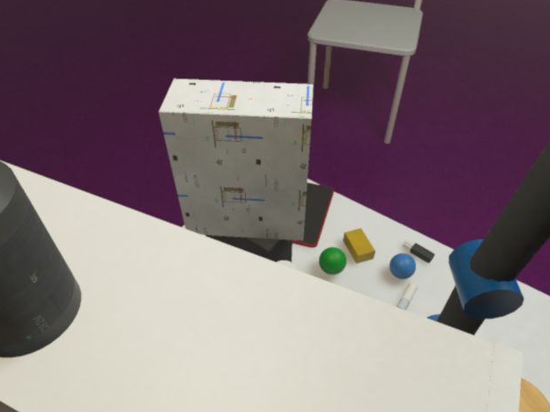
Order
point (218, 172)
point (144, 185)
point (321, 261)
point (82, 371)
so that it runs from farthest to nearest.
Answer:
point (144, 185), point (321, 261), point (218, 172), point (82, 371)

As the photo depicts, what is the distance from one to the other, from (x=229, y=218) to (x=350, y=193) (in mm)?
1316

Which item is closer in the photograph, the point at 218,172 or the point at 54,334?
the point at 54,334

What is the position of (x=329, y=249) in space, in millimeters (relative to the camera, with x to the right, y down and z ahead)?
(83, 67, 669)

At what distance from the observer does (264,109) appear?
0.438 m

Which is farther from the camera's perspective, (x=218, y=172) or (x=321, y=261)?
(x=321, y=261)

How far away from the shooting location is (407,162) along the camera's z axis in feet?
6.364

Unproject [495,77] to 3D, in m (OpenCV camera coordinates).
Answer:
(1.229, -0.714, 2.435)

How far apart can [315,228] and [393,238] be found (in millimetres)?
131

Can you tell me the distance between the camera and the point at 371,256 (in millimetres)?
698

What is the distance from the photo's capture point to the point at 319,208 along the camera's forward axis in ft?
2.539

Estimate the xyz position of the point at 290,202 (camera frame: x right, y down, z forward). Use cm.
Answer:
(1.8, -0.5, 51.5)

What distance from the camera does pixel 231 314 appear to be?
293 millimetres

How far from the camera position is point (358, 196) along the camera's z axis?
5.880ft

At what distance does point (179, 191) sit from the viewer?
51.7 cm

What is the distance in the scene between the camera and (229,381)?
0.262 metres

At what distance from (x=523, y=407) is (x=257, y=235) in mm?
341

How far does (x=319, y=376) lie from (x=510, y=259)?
25.3 centimetres

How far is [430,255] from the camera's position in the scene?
0.695 meters

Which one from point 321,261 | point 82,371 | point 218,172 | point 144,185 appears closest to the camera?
point 82,371

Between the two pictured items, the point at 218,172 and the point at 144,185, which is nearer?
the point at 218,172

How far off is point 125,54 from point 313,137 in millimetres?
1354

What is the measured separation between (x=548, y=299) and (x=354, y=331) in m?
0.517
